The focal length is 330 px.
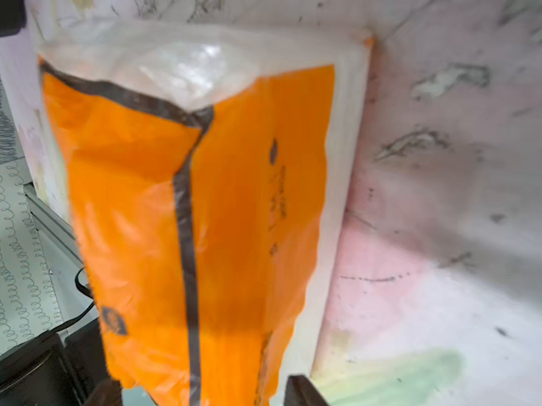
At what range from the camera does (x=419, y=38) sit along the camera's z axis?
0.11m

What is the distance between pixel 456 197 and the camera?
0.12 meters

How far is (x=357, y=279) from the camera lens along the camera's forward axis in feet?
0.48

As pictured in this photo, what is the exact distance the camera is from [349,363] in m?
0.17

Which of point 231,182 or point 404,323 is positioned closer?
point 231,182

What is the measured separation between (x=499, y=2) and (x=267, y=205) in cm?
7.2

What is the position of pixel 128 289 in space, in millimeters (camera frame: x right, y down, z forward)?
(-44, 25, 96)

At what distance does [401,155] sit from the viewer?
120 mm

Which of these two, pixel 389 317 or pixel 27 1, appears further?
pixel 27 1

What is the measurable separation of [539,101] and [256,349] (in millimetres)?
95

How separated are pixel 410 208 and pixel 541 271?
0.04 metres

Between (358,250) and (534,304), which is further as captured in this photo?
(358,250)

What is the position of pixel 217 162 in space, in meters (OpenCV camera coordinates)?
(-0.012, -0.008, 0.074)

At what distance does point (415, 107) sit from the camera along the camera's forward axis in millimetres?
112

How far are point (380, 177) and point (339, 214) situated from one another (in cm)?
2.0

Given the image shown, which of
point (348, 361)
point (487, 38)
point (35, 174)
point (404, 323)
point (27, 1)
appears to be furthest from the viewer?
point (35, 174)

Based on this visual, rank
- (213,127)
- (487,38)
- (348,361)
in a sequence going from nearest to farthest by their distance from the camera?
(213,127), (487,38), (348,361)

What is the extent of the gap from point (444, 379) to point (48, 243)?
508mm

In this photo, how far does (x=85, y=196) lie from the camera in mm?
85

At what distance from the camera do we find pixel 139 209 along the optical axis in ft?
0.26

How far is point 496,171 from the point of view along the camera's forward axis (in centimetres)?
10.7

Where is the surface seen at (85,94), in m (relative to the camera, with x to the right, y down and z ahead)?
(-0.053, -0.029, 0.086)

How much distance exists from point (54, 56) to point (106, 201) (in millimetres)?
55
